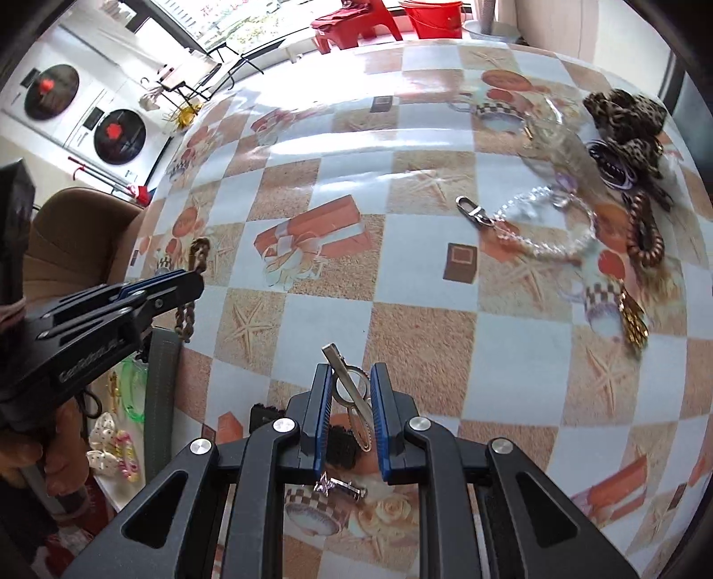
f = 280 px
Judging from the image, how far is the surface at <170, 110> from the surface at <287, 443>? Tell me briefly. Roughly 106.4 in in a straight line.
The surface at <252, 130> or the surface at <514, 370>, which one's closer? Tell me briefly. The surface at <514, 370>, by the look of it.
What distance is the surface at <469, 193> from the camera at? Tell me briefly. 6.7 in or so.
